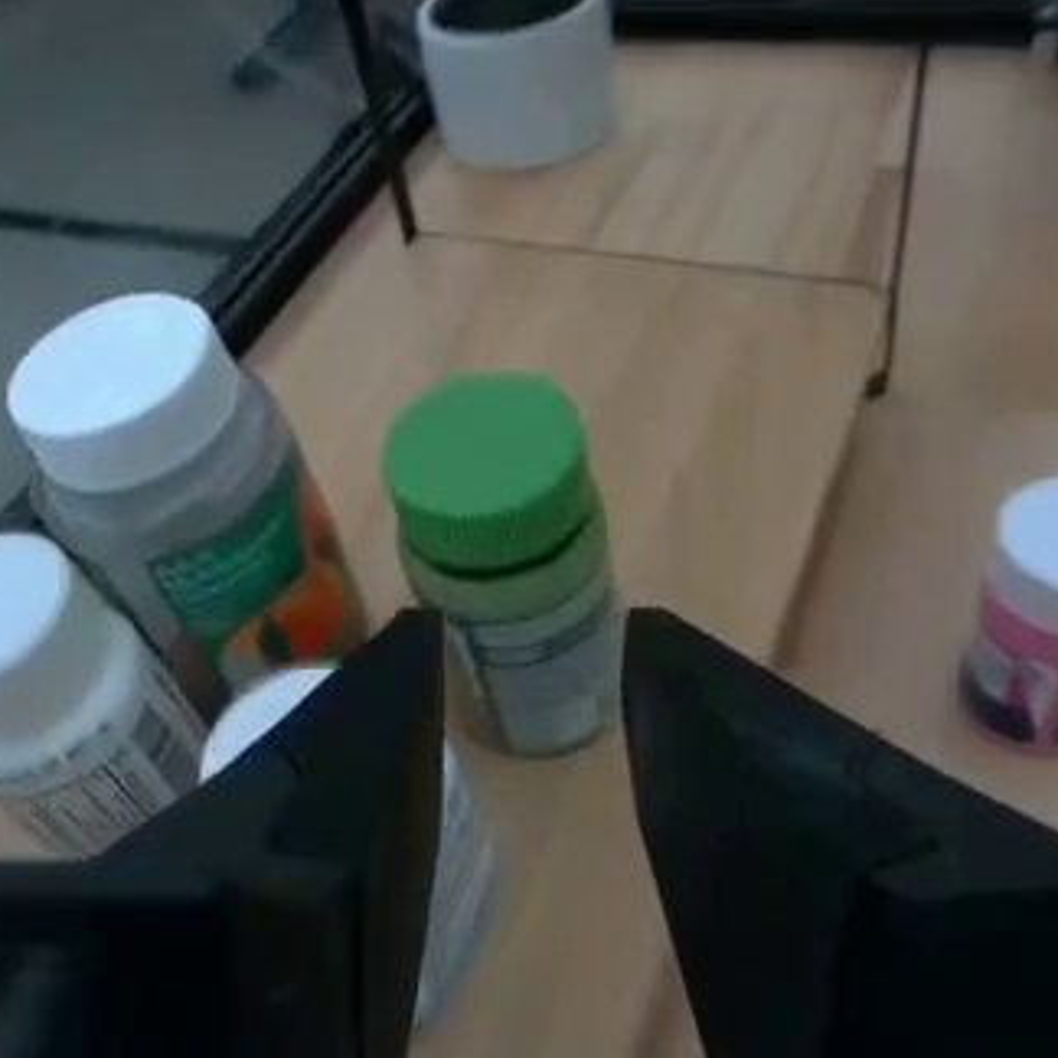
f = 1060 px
**Question:** With the gripper camera view in mind, would the white cap @ (125, 380) be narrower than 100 millimeters? Answer in JSON.
**Answer:** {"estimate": true}

**Question:** With the white cap @ (125, 380) as the fixed target, is the white round plastic pill bottle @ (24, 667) moved down or up in the image? Answer in JSON.
**Answer:** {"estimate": "up"}

**Question:** Keeping the camera still, which direction would the white round plastic pill bottle have to move to be centred left-to-right in the image? Answer left or right. Answer in JSON.
**Answer:** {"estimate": "right"}

